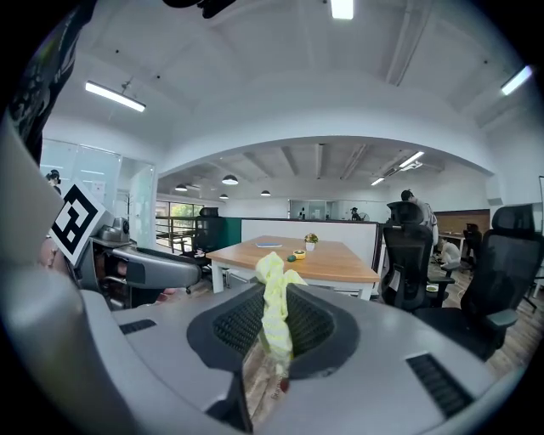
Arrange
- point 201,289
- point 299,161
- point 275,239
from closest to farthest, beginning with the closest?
point 275,239 → point 201,289 → point 299,161

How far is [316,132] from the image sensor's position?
161.6cm

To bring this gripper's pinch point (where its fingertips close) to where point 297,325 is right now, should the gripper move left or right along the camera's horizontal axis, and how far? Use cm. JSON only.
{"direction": "right", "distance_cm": 2.4}

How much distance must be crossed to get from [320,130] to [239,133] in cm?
137.9

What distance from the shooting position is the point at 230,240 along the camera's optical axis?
199.6 centimetres

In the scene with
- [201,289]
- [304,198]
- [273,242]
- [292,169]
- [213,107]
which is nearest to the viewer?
[273,242]

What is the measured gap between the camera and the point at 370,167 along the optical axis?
4489 millimetres

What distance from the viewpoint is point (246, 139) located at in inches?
76.98

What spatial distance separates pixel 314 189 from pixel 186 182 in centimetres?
604.4

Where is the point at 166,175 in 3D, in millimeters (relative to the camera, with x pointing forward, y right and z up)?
(2958, -3150, 1283)

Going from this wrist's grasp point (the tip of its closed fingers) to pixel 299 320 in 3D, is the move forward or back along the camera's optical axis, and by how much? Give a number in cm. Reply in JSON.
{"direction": "back", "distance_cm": 2.6}

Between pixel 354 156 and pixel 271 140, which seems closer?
pixel 271 140

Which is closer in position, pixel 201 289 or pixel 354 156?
pixel 201 289

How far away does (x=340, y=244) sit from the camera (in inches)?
51.45

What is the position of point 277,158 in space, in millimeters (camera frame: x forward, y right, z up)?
(4924, 97, 2488)

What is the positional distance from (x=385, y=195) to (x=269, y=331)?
24.143 ft

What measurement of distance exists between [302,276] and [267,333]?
22.58 inches

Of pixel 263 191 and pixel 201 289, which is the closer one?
pixel 201 289

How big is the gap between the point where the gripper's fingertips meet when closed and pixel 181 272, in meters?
0.097

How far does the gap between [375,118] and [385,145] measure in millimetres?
445

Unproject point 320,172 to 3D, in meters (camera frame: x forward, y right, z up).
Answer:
(5.768, 2.188, 2.244)

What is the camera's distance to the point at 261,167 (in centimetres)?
557.2

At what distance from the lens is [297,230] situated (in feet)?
5.358

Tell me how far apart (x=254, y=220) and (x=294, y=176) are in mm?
5290

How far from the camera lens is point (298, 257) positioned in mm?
794

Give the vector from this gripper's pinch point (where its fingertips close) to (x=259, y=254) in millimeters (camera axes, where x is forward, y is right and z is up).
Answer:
(773, -101, -191)

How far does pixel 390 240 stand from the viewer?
88.7 cm
